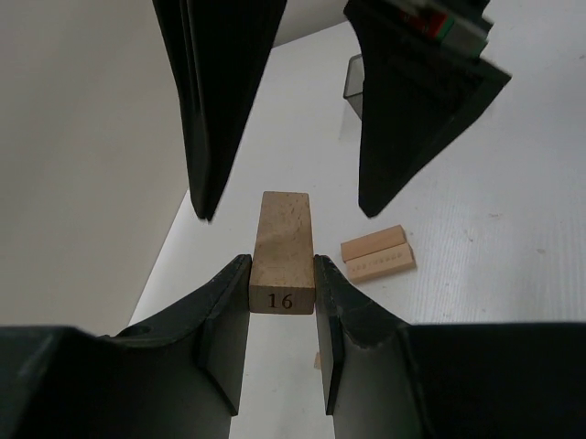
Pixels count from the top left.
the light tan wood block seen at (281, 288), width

around 23 mm

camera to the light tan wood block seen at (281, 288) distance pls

around 130 mm

